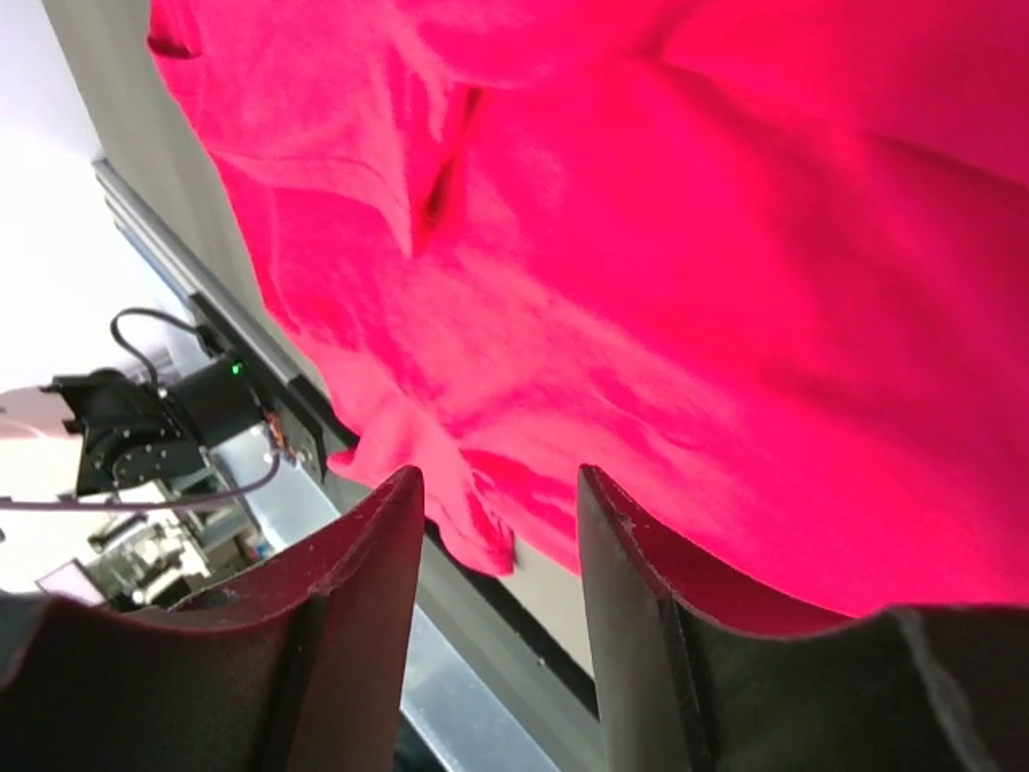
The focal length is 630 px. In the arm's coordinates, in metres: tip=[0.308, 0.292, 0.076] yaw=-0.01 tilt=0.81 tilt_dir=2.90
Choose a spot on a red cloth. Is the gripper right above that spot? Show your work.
Red cloth: at (692, 248)
Going straight down, the gripper lands at: (650, 367)
Gap right in the picture ~ 0.006 m
Gap up in the picture ~ 0.041 m
Picture right, in the arm's axes = (cos(yaw), sin(yaw)) = (cos(-0.01), sin(-0.01)) = (1.000, -0.010)
Picture up, in the arm's axes = (-sin(yaw), cos(yaw)) = (0.010, 1.000)
Move = gap right * picture right + gap up * picture up = 0.006 * (1.000, -0.010) + 0.041 * (0.010, 1.000) = (0.006, 0.041) m
Goal = tip + move = (0.308, 0.292) + (0.006, 0.041) = (0.314, 0.333) m
Distance to move = sqrt(0.006**2 + 0.041**2) = 0.041 m
Lined up (within 0.02 m)? 0.041 >= 0.02, so no
